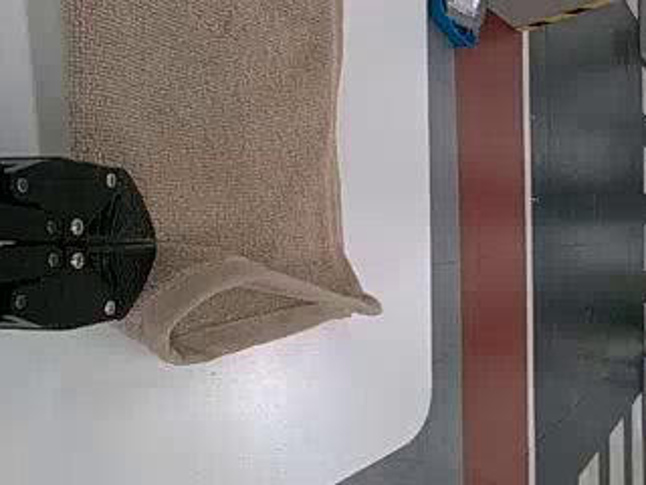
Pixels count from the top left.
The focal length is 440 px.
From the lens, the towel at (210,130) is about 23 cm away.
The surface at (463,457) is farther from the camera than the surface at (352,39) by 182 cm.
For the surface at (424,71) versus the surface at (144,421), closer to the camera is the surface at (144,421).
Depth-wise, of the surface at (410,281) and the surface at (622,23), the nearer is the surface at (410,281).
